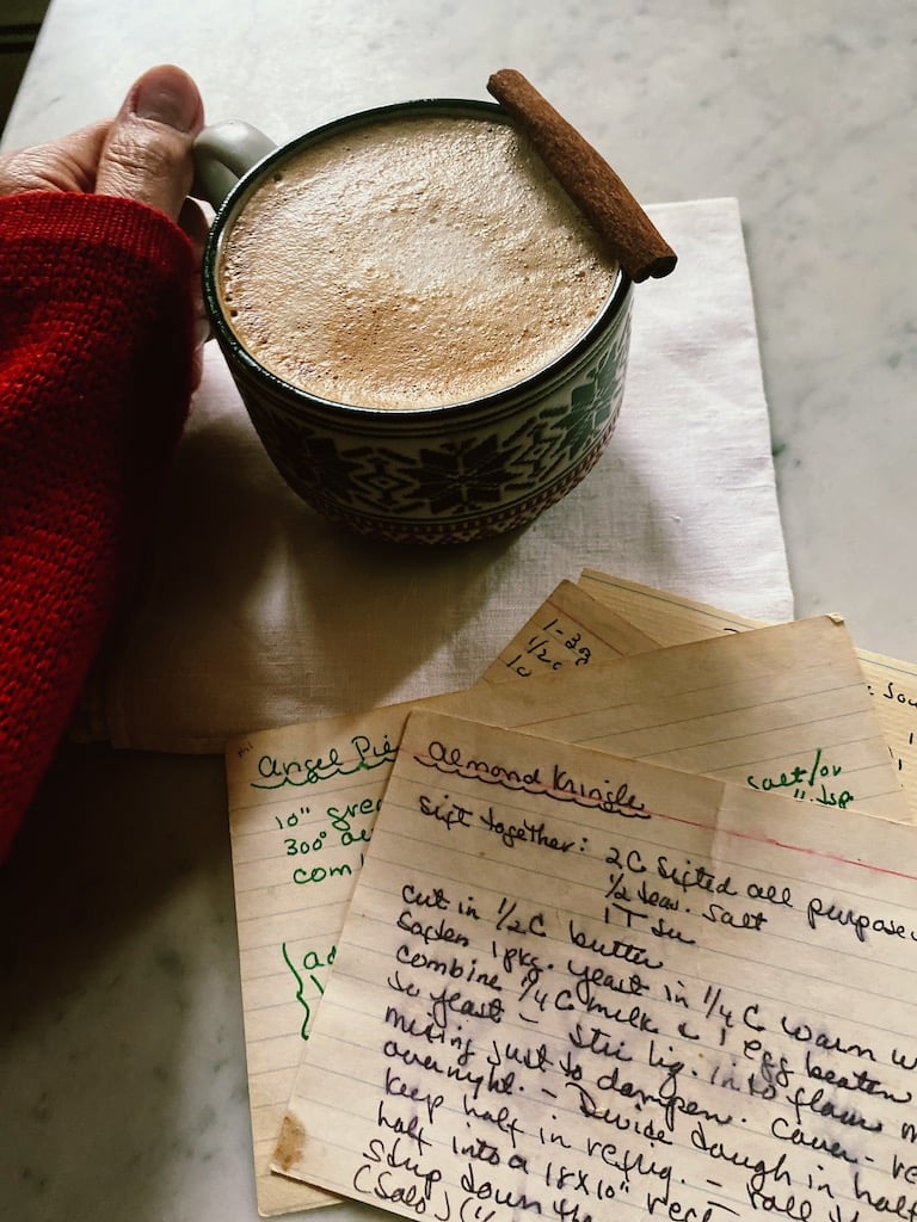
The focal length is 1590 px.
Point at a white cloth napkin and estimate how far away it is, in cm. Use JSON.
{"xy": [451, 610], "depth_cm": 42.9}
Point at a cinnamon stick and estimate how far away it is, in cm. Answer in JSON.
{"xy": [584, 179], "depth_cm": 39.0}
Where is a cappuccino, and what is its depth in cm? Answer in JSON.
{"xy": [412, 265], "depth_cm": 39.1}
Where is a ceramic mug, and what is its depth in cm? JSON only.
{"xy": [416, 445], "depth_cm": 36.8}
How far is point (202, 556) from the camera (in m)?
0.449
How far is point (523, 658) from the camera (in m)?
0.418
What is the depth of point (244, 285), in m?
0.390
